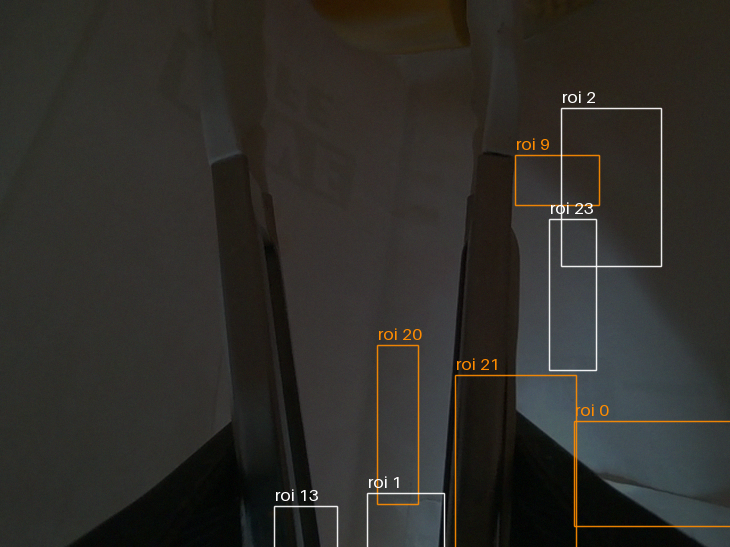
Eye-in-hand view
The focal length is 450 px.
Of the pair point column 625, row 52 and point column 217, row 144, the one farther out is point column 625, row 52.
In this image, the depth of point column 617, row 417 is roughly 0.177 m.
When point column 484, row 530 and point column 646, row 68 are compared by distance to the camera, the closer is point column 484, row 530.
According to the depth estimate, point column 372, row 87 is 0.243 m from the camera.
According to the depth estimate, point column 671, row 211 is 0.163 m from the camera.
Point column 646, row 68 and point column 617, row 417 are 0.135 m apart.
